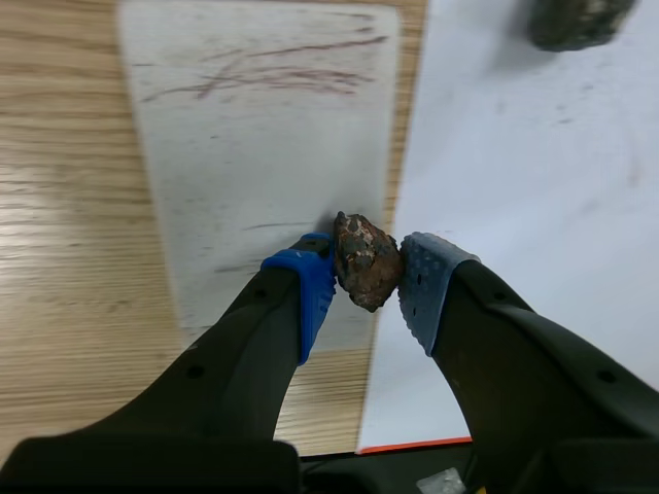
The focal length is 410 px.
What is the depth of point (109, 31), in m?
0.092
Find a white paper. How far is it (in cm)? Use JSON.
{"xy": [535, 185], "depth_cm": 12.6}
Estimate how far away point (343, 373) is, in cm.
15.9
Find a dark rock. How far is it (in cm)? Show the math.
Pixel: (577, 19)
Opposite edges: (526, 26), (621, 26)
Span in the image = 621 - 526 = 95 px
Actual span ≈ 2.1 cm
Depth = focal length · actual span / span in the image = 410 · 2.1 / 95 = 9.1 cm
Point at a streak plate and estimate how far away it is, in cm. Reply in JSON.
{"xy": [258, 154], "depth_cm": 9.9}
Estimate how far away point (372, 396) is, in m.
0.169
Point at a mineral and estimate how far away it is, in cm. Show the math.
Pixel: (366, 260)
Opposite edges: (334, 241), (395, 286)
Span in the image = √((395 - 334)² + (286 - 241)²) = 76 px
Actual span ≈ 2.5 cm
Depth = focal length · actual span / span in the image = 410 · 2.5 / 76 = 13.5 cm
